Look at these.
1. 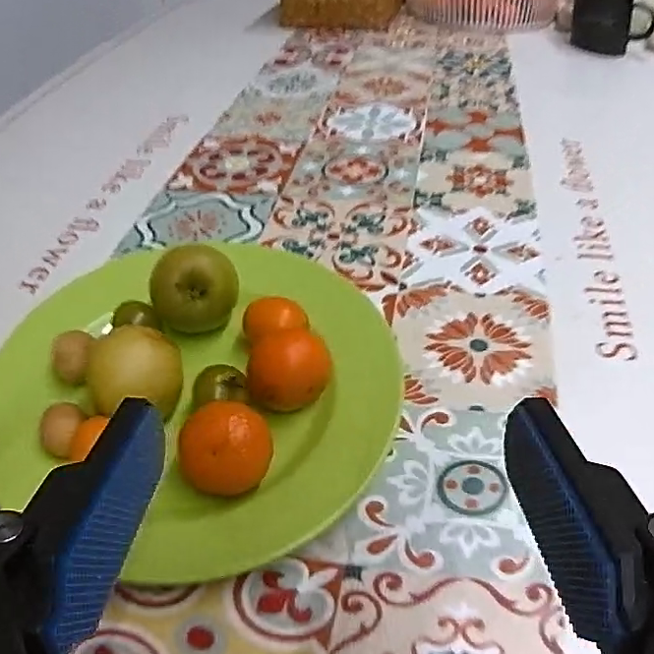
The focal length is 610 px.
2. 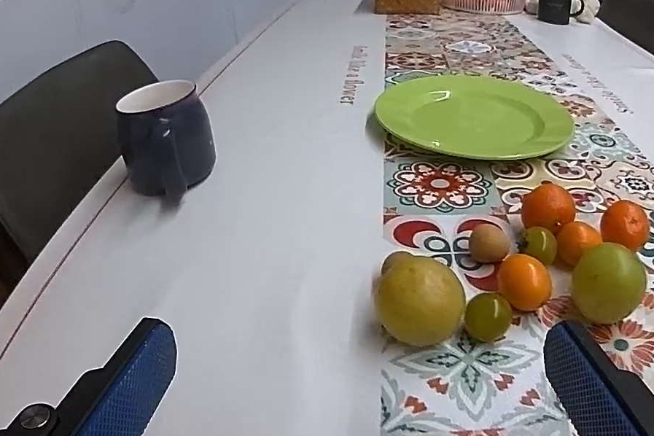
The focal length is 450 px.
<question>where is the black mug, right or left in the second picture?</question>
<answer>Left</answer>
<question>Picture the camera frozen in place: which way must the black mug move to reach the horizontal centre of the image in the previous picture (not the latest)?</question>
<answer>Left</answer>
